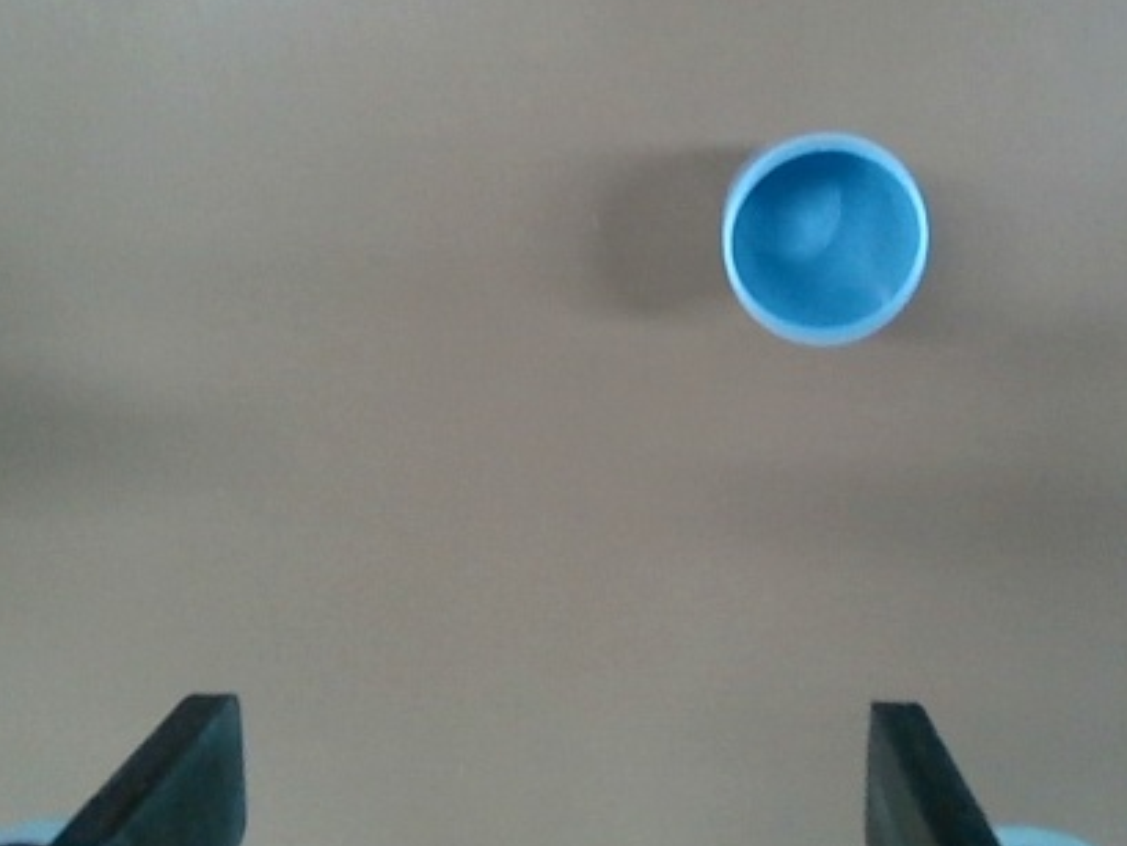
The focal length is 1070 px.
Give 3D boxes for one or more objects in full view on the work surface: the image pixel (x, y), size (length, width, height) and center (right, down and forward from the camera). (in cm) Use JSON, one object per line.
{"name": "blue object", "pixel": [825, 235], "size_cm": [7.9, 7.0, 9.7], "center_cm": [11.0, -8.5, 45.2]}

